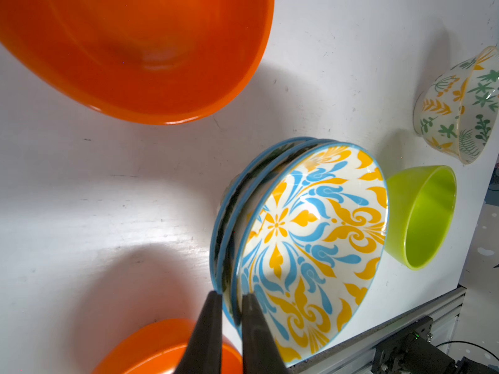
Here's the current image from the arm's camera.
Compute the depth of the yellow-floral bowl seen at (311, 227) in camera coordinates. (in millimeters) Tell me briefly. Maybe 165mm.
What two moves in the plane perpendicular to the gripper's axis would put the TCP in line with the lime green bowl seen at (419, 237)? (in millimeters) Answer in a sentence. Aligning the claw with the lime green bowl seen at (419, 237) in the gripper's own frame takes 233mm to the right and 88mm down.
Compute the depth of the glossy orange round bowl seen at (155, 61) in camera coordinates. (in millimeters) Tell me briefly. Maybe 120mm.
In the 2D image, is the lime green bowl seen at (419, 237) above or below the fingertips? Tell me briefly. In the 2D image, the lime green bowl seen at (419, 237) is above the fingertips.
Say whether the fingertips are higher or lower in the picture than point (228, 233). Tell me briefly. In the picture, the fingertips appear lower than point (228, 233).
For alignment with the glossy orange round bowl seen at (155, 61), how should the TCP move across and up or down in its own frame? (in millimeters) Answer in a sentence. It's 45mm to the left and 92mm up in the gripper's frame.
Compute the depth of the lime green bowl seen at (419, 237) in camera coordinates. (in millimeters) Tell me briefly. Maybe 264mm.
